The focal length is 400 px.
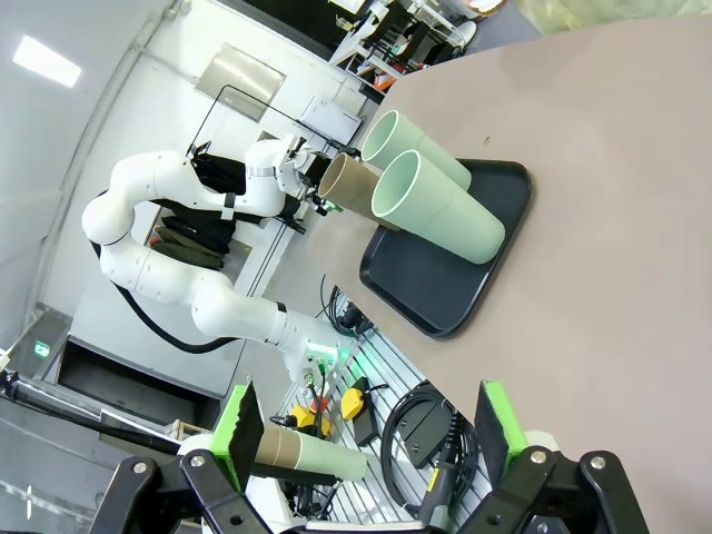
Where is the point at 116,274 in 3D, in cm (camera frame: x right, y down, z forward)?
(-54.9, -0.8, 79.4)

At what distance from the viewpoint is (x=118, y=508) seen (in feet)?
0.25

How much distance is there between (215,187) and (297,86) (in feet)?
4.62

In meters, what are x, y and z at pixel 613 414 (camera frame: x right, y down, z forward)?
(0.219, 0.118, 0.289)

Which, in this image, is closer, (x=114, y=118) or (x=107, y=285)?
(x=114, y=118)

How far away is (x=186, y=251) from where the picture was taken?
372.7 cm

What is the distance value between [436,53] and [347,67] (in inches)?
35.45

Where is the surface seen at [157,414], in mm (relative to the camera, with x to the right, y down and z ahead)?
(-2668, 1791, 4638)

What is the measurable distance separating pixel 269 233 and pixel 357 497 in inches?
151.67

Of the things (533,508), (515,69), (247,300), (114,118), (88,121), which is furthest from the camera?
(114,118)

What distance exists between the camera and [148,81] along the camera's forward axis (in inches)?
135.18

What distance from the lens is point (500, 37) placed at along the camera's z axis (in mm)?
2396

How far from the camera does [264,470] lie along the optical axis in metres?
0.63

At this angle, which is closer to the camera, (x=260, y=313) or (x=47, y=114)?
(x=260, y=313)

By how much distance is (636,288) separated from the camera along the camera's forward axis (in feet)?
1.03

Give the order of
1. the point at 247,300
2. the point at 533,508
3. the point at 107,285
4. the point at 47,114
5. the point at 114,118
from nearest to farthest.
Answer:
the point at 533,508 → the point at 247,300 → the point at 47,114 → the point at 114,118 → the point at 107,285

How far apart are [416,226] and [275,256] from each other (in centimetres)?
413.0

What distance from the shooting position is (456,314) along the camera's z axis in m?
0.52

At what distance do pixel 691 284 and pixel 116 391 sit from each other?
5.64 metres

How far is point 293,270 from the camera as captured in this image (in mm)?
3995

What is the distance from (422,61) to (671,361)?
3157mm

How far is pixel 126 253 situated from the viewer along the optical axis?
2.608 feet

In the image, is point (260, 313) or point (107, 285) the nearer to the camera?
point (260, 313)
